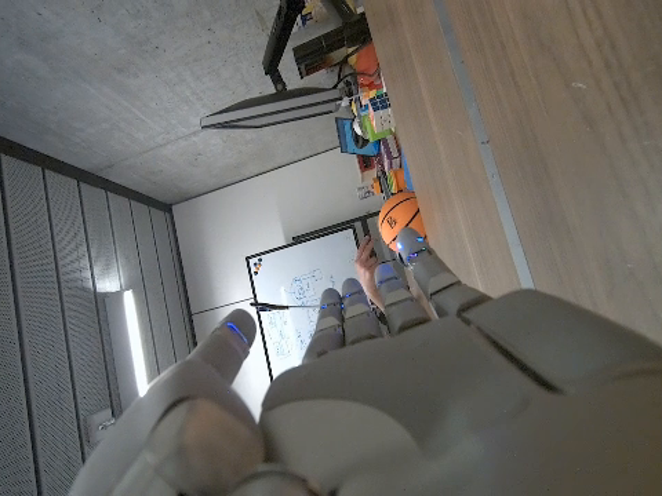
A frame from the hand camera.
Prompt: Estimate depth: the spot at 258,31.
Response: It's about 1.26 metres away.

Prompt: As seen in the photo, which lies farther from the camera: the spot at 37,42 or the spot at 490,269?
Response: The spot at 37,42 sits farther back.

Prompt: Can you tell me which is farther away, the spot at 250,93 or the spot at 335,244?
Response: the spot at 335,244

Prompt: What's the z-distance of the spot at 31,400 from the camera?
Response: Roughly 1.14 metres from the viewpoint.

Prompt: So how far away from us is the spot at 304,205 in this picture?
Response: About 2.43 metres from the camera.

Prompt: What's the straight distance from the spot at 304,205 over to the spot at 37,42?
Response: Around 1.69 metres, point to point.

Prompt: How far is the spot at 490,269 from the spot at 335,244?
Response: They're about 1.77 metres apart.

